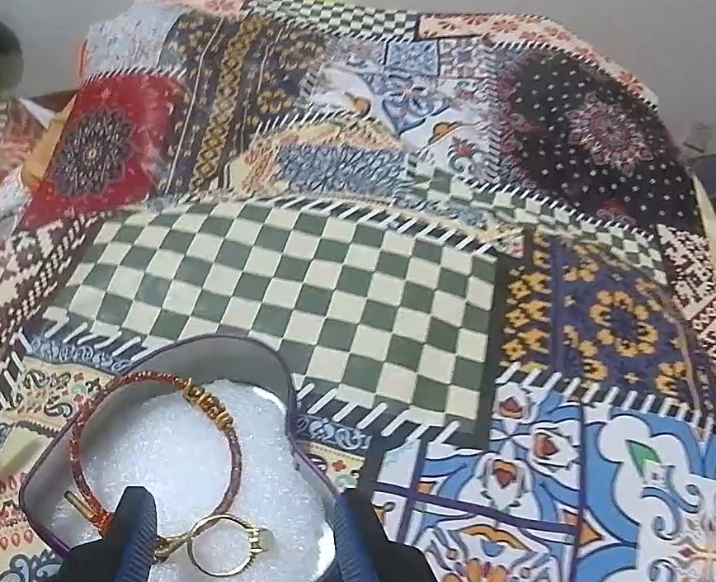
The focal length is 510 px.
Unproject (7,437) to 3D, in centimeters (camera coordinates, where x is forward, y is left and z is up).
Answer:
(17.2, 14.7, -5.9)

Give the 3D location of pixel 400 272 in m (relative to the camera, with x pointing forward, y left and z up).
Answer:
(0.241, -0.020, 0.009)

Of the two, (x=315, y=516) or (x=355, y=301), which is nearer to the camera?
(x=315, y=516)

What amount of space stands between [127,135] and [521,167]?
16.22 inches

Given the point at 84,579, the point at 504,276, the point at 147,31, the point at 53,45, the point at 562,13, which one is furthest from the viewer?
the point at 53,45

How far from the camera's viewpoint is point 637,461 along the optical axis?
184mm

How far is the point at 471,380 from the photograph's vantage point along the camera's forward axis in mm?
213

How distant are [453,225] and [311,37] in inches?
18.03

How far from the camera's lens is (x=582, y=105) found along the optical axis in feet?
1.740

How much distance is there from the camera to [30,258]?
0.812ft

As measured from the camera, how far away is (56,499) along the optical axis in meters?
0.126

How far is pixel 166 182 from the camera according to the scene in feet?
1.601

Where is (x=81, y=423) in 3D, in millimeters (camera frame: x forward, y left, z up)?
(143, 89, -42)

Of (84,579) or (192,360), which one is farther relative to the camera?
(192,360)

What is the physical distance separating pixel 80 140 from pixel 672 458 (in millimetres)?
611

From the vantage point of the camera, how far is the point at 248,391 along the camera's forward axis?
17.6 centimetres

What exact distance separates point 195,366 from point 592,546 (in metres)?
0.164

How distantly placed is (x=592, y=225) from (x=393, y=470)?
38.0 cm

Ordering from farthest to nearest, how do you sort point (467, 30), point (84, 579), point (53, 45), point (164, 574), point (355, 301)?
point (53, 45), point (467, 30), point (355, 301), point (164, 574), point (84, 579)

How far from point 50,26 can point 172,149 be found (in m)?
1.258

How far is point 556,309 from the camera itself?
0.244 m

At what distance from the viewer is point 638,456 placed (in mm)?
186

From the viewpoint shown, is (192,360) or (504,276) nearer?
(192,360)
